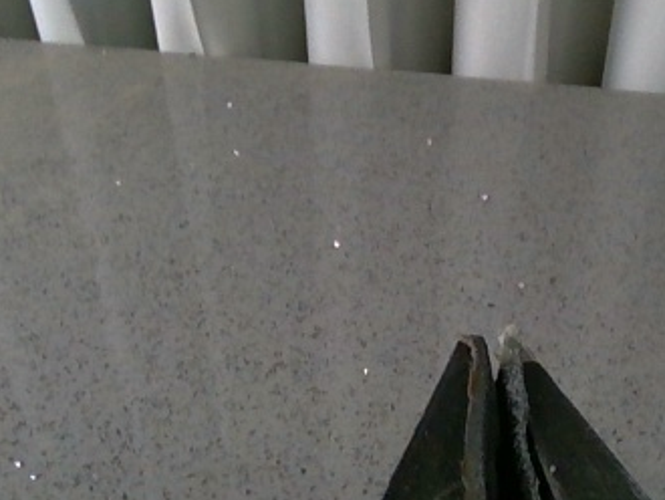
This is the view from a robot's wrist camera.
### Guess how far the spot at pixel column 234, row 228 is from the lens. Give it in mm.
514

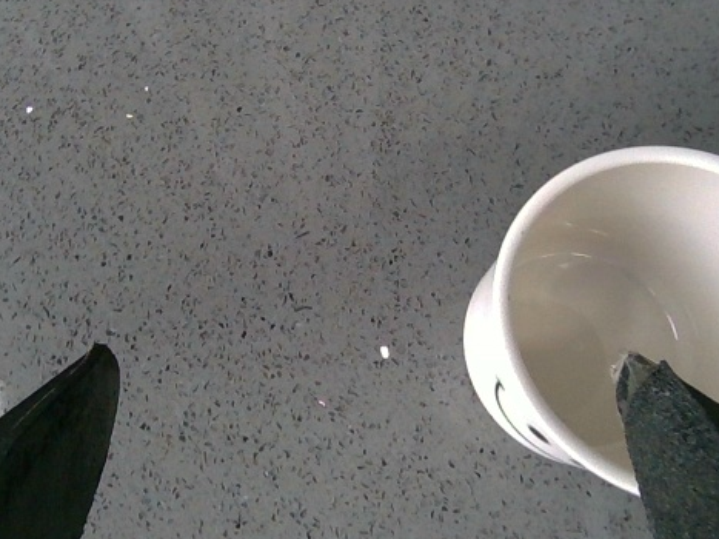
### Guess how far the spot at pixel column 117, row 119 is from the lens. Give it in mm.
273

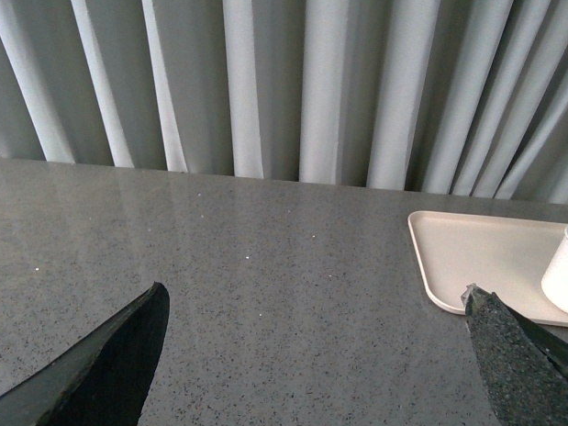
### Guess how far the spot at pixel column 94, row 100 is from the lens. Give it in mm.
705

